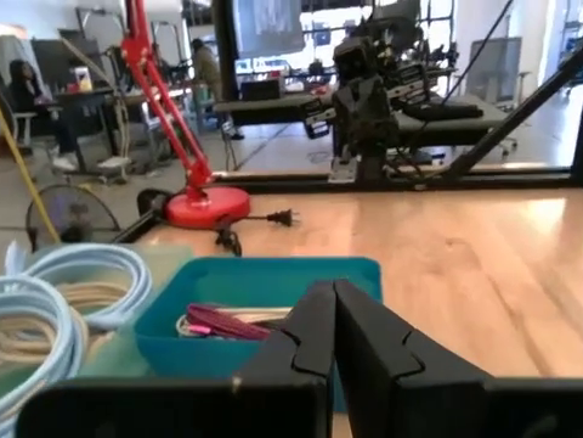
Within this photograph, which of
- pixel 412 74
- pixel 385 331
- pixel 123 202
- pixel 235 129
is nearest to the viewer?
pixel 385 331

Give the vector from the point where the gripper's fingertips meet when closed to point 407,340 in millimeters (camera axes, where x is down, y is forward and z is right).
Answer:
(1, -40, 10)

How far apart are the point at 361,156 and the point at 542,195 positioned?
1.030ft

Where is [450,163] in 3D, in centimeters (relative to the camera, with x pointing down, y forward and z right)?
(-10.3, 72.8, 29.4)

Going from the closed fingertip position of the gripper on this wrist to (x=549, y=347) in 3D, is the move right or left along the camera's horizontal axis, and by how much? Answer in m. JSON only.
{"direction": "right", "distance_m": 0.205}

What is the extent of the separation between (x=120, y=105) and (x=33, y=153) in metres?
0.995

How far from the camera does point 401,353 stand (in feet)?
0.214

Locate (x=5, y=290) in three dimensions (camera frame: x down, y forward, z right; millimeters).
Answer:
(57, 313, -230)

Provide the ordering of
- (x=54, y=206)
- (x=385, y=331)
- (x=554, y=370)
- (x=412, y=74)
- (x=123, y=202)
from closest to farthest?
(x=385, y=331) < (x=554, y=370) < (x=412, y=74) < (x=54, y=206) < (x=123, y=202)

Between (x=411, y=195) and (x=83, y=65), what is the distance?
4.221 meters

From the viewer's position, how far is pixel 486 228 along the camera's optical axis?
0.550 metres

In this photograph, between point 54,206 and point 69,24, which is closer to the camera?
point 54,206

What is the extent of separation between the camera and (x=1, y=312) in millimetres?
308

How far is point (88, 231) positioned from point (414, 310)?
220.3 cm

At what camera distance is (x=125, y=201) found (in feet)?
10.534

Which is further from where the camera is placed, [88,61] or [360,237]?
[88,61]

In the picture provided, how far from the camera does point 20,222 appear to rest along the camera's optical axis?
9.187 feet

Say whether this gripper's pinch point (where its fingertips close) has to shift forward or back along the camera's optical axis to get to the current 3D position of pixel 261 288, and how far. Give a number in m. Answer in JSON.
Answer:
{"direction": "forward", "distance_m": 0.273}

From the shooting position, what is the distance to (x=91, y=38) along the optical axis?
160.78 inches

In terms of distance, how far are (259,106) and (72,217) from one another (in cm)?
153.1

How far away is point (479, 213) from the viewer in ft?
1.967

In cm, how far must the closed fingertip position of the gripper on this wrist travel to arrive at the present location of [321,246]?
42.9

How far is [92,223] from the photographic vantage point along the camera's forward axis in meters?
2.253

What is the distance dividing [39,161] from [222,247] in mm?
4197

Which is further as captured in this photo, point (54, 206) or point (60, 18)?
point (60, 18)

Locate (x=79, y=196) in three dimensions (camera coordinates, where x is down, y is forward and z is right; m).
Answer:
(-0.126, 2.208, -1.193)

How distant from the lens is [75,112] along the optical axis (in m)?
3.761
